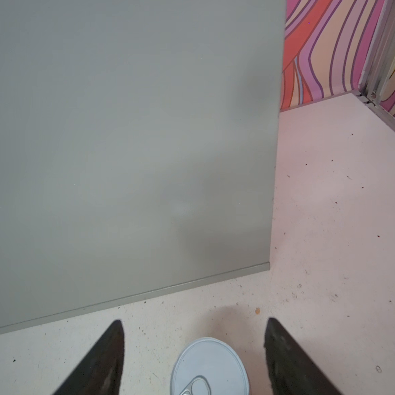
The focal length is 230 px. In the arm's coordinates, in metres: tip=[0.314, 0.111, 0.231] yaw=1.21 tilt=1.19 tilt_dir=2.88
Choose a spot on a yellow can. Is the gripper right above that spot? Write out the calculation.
Yellow can: at (209, 372)
Where the gripper would land: (230, 374)
Offset right in the picture: about -0.021 m
Offset up in the picture: about 0.003 m
Picture right, in the arm's axes = (cos(yaw), sin(yaw)) = (cos(1.21), sin(1.21)) = (0.353, 0.936)
Picture up, in the arm's axes = (-sin(yaw), cos(yaw)) = (-0.936, 0.353)
Move = offset right * picture right + offset up * picture up = -0.021 * (0.353, 0.936) + 0.003 * (-0.936, 0.353) = (-0.010, -0.019) m
New position = tip + move = (0.314, 0.111) + (-0.010, -0.019) = (0.304, 0.092) m
Distance to move = sqrt((-0.010)^2 + (-0.019)^2) = 0.021 m
Lined up (within 0.02 m)? 0.021 >= 0.02, so no
